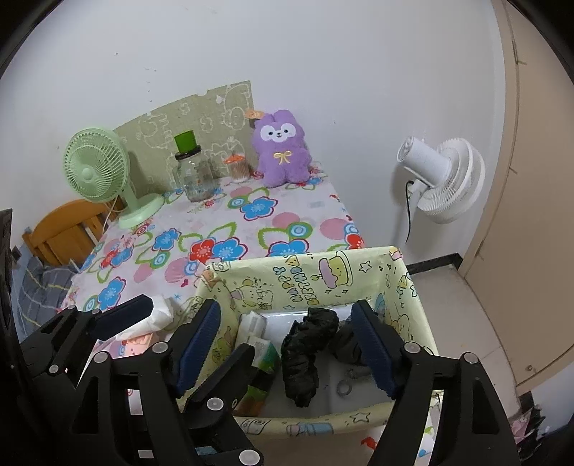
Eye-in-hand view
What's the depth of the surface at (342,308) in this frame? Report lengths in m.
Approximately 0.253 metres

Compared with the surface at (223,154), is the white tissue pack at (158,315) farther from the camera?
No

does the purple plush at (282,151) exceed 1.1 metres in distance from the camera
No

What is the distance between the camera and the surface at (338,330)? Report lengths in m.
Approximately 0.201 metres

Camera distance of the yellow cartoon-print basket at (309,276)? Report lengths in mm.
Approximately 219 millimetres

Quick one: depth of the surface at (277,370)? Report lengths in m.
Approximately 0.202 metres

